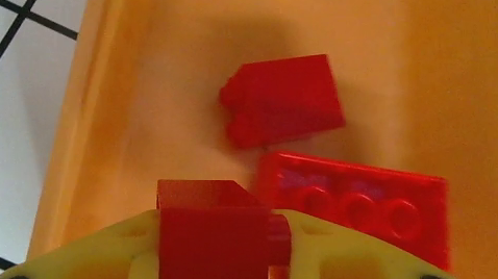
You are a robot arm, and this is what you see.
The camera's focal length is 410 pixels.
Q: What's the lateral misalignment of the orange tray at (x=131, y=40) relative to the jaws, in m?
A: 0.034 meters to the left
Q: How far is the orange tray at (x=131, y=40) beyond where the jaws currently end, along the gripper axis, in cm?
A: 10.5 centimeters
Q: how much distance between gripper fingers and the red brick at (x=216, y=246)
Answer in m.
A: 0.037 meters
